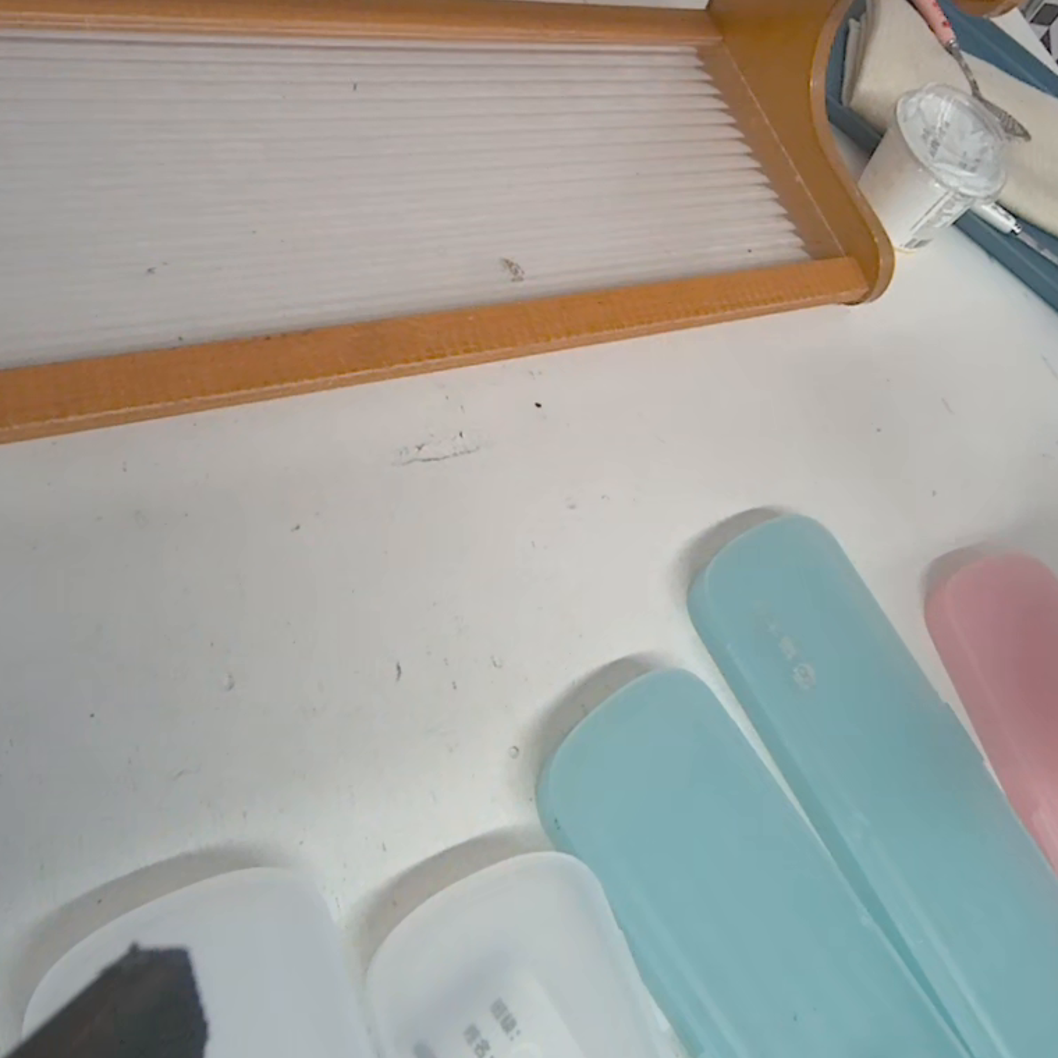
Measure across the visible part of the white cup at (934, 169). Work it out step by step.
True size ≈ 6.2 cm
Edge pixels: (895, 112), (963, 211)
Apparent size = √((963 − 895)² + (211 − 112)²) = 120 px
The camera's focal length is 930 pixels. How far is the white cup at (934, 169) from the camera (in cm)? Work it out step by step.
Distance = focal length × true size ÷ apparent size = 930 × 6.2 ÷ 120 = 48.0 cm
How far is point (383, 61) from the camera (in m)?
0.43
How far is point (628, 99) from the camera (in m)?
0.49
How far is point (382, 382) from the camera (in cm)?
36.7
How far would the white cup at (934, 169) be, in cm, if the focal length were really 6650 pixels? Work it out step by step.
Distance = focal length × true size ÷ apparent size = 6650 × 6.2 ÷ 120 = 343.6 cm
